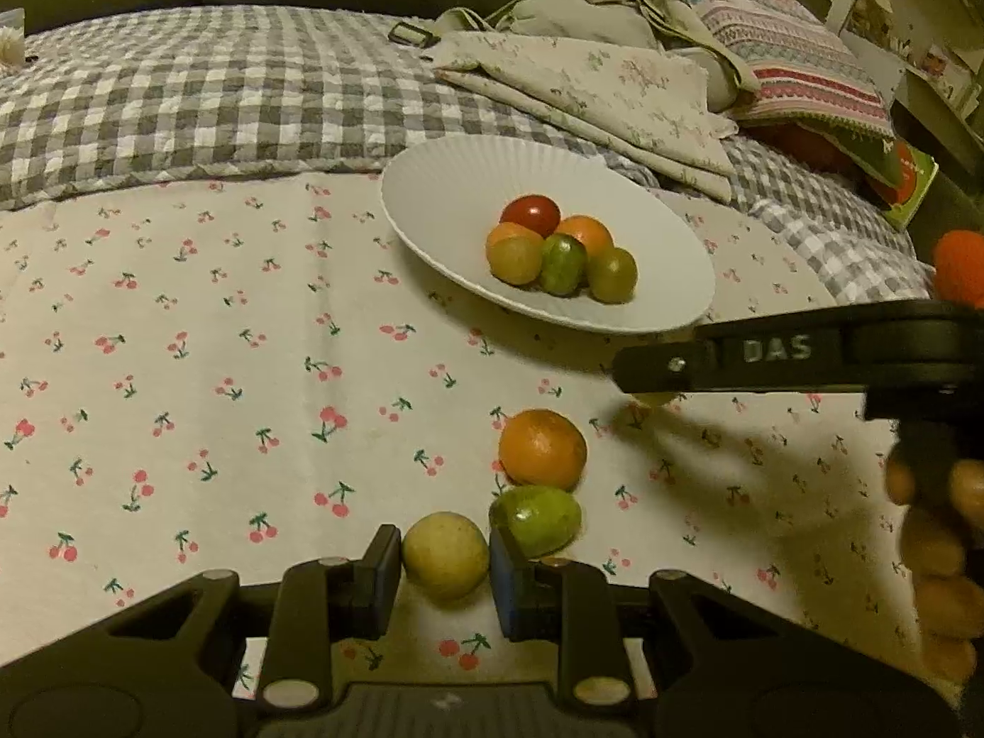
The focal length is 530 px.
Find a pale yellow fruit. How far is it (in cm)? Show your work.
Pixel: (443, 546)
Edges: (414, 524), (476, 586)
Size in the image = sqrt((476 - 414)^2 + (586 - 524)^2) = 88 px
Real size: about 2.6 cm
Distance from the camera = focal length * real size / size in the image = 530 * 2.6 / 88 = 15.7 cm
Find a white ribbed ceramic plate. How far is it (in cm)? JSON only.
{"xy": [446, 188], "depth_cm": 32.4}
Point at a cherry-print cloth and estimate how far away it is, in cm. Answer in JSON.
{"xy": [139, 389], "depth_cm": 21.5}
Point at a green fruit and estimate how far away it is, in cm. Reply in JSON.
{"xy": [541, 518], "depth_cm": 19.0}
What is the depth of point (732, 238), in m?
0.39
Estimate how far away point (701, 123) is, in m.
0.45
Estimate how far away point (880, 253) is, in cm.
37.8
